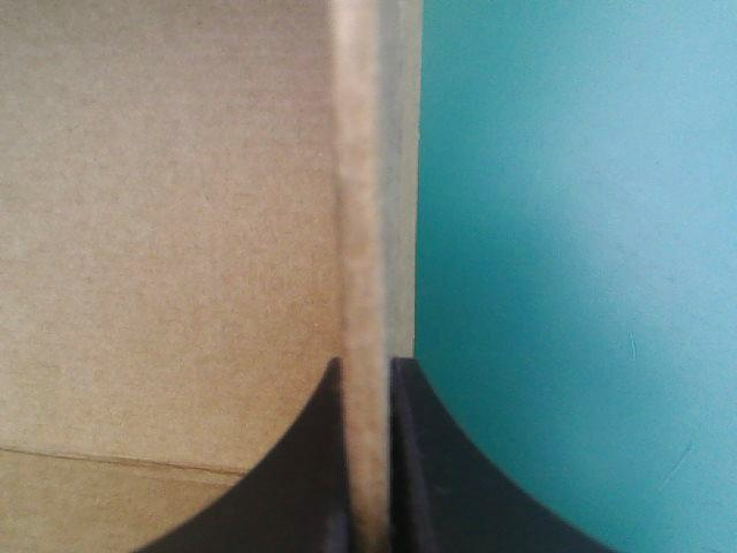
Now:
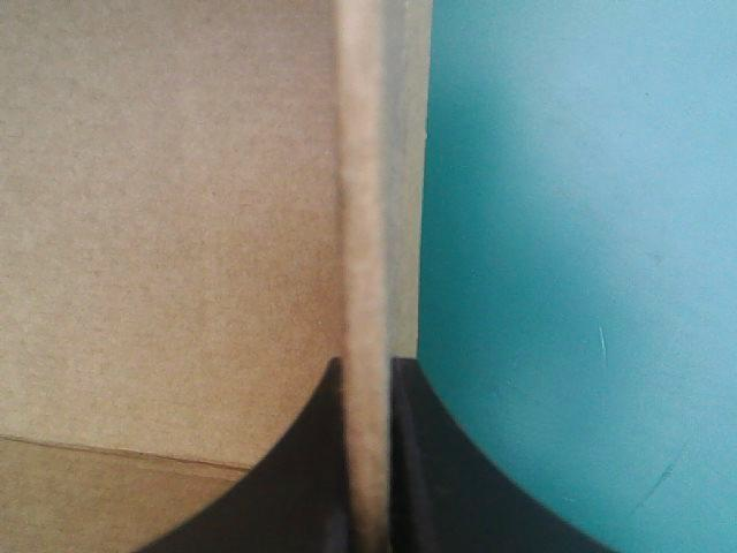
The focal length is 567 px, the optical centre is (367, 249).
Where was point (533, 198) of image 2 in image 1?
[576, 235]
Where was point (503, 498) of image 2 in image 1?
on the gripper
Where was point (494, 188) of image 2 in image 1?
[546, 228]
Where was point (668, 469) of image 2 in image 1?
[688, 447]
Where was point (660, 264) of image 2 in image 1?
[675, 284]
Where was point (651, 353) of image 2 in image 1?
[670, 353]
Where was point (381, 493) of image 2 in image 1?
moved
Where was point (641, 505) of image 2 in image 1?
[667, 477]
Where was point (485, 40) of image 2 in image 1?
[539, 124]
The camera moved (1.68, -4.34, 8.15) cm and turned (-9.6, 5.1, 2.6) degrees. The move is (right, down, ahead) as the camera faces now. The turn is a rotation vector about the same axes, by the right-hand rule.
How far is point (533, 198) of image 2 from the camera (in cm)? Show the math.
Same point in image 1: (576, 235)
Lens distortion: small
Corrected for the turn = (576, 235) rotated by (9.6, -5.1, -2.6) degrees = (521, 132)
Disparity in y = 132 − 198 = -66 px
Pixels from centre = 132 − 249 = -117 px
Depth = (focal length × move down − pixels from centre × move ahead) ÷ disparity = (567 × (-4.34) − (-117) × 8.15) ÷ (-66) = (-2460.78 − (-953.55)) ÷ (-66) = -1507.23 ÷ (-66) = 22.8 cm
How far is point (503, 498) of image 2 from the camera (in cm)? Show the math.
Same point in image 1: it moves with the camera, so can't triangulate
Depth by eye ≈ 7.2 cm
